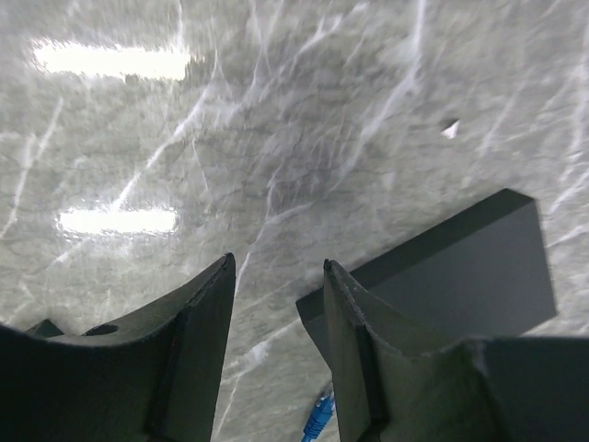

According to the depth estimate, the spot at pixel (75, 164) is 181 millimetres from the camera.
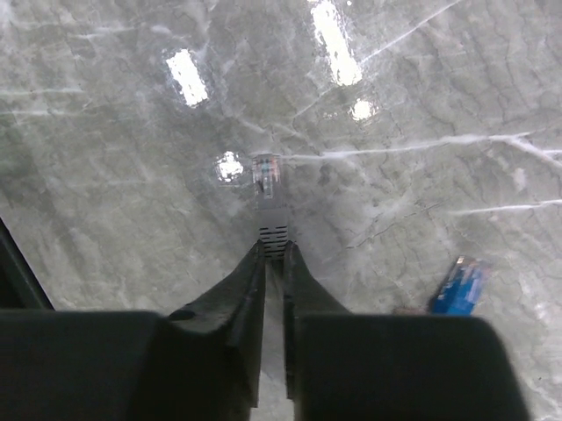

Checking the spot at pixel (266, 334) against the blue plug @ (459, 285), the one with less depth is the spot at pixel (266, 334).
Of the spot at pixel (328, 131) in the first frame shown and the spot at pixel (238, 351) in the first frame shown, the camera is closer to the spot at pixel (328, 131) in the first frame shown.
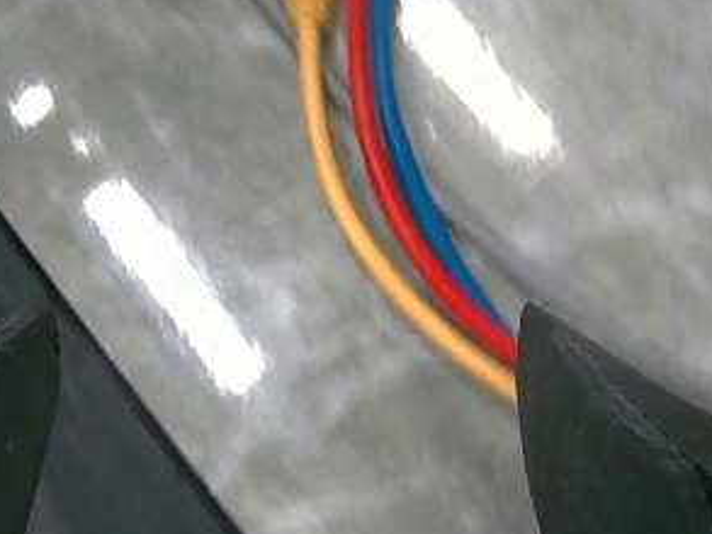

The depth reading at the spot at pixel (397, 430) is 269 millimetres.
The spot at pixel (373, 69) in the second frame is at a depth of 136 millimetres.
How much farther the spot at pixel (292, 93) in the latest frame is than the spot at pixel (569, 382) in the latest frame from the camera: 162 millimetres.
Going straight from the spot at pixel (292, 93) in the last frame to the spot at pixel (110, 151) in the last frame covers 58 millimetres.
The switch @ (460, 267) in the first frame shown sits 220 millimetres from the camera.
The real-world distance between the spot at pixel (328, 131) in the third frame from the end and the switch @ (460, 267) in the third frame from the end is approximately 116 millimetres.
